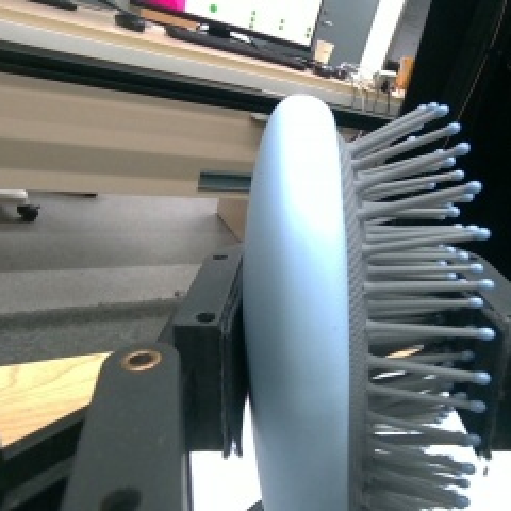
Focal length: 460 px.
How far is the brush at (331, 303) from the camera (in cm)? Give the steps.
Real span ~ 4.3 cm
Endpoints: (243, 303), (482, 303)
Span in the image = 482 - 243 = 239 px
Distance = focal length * real span / span in the image = 460 * 4.3 / 239 = 8.3 cm
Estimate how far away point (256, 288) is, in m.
0.078
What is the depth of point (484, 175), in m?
1.389
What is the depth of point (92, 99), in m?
1.138
